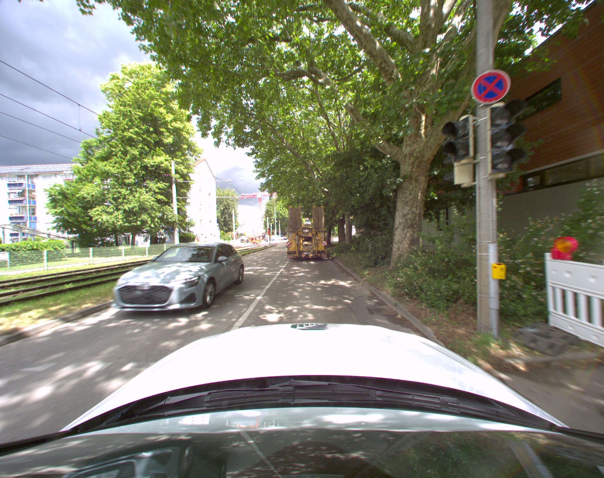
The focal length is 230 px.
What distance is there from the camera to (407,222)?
22.1ft

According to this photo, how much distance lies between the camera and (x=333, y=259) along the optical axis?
49.7 ft

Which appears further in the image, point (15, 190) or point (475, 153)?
point (15, 190)

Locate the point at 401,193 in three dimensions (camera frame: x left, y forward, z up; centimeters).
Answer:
(-288, 685, 132)

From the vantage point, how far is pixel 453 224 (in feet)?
47.2

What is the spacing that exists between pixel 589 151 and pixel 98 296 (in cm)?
1439

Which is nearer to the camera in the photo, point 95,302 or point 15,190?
point 95,302

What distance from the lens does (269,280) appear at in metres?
8.05

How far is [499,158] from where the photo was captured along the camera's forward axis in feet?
9.42

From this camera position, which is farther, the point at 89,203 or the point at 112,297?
the point at 89,203

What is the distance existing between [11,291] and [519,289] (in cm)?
1407

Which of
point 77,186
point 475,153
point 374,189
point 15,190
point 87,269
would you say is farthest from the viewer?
point 15,190

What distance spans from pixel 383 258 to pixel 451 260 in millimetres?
3739

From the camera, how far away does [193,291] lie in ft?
15.9

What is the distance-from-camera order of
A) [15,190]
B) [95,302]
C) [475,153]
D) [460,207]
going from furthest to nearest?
[15,190], [460,207], [95,302], [475,153]

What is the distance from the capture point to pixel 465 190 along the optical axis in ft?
22.1

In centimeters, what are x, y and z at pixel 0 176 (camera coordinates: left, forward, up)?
(5379, 3975, 1068)

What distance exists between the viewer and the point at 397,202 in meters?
7.02

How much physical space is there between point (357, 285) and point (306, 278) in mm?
2005

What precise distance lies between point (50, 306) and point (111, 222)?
17.9m

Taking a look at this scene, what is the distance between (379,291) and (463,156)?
11.4ft

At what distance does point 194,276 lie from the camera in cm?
505

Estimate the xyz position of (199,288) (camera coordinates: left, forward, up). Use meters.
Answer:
(2.34, 4.96, -1.09)
